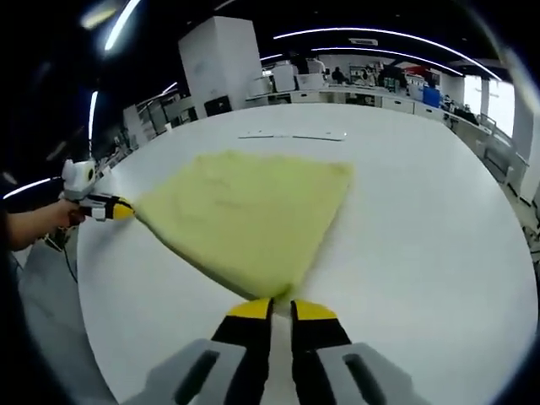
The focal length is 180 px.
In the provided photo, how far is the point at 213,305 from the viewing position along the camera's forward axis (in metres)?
0.132

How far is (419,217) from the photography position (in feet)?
0.518

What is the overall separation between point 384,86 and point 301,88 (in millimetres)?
3337

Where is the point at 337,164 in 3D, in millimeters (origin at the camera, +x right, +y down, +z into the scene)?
(90, -82, 256)

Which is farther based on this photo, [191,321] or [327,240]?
[327,240]

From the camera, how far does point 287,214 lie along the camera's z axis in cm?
18.9

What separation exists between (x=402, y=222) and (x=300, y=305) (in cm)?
14.4

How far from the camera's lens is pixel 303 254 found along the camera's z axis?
0.151 meters

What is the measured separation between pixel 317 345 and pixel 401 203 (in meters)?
0.191

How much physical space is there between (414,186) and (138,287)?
38.6 centimetres

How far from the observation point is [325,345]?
60 mm

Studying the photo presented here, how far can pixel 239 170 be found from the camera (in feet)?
0.939

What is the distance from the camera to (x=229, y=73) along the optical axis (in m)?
1.962

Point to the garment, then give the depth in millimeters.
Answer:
[249,207], 208 millimeters

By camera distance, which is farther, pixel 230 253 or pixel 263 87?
pixel 263 87

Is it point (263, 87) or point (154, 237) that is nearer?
point (154, 237)

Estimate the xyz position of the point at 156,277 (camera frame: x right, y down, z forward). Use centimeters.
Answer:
(-14.0, 6.9, 16.0)

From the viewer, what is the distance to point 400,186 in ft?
0.663
